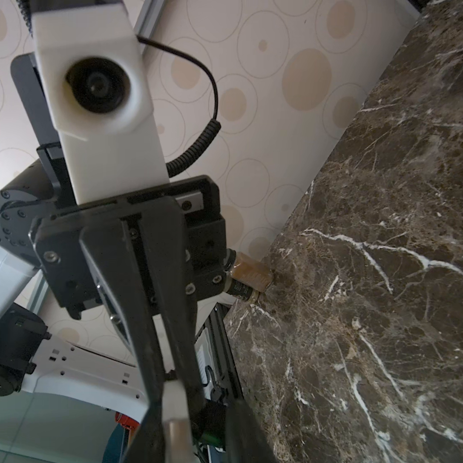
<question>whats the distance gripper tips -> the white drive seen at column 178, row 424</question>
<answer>1.1 centimetres</answer>
